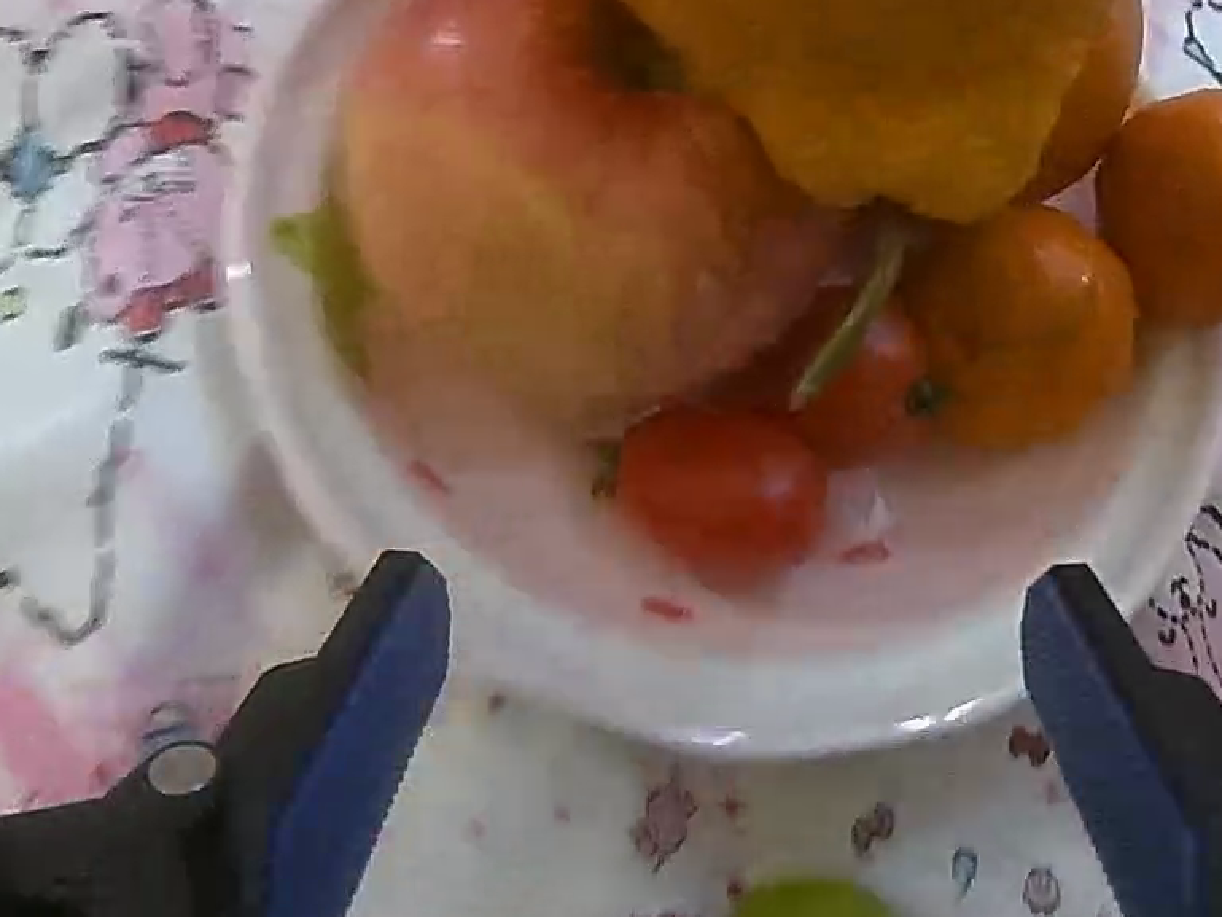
Taking image rows numbered from the bottom, is the row of the apple minus the row of the cherry tomato at (729, 495) negative or positive? Answer: positive
Is there more horizontal room between the pink plate at (888, 639) and the left edge of the photo than between it and the right edge? Answer: yes
Rejecting the object shown higher in the frame, which of the apple or the cherry tomato at (729, 495) would be chosen? Answer: the cherry tomato
